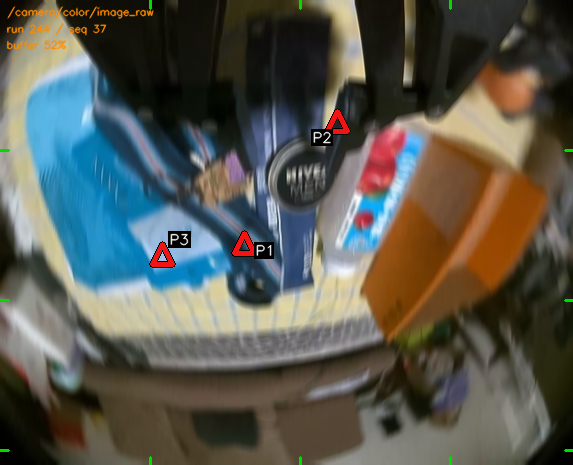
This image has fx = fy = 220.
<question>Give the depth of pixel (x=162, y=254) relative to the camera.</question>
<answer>0.176 m</answer>
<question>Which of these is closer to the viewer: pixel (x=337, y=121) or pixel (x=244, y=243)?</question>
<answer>Pixel (x=337, y=121)</answer>
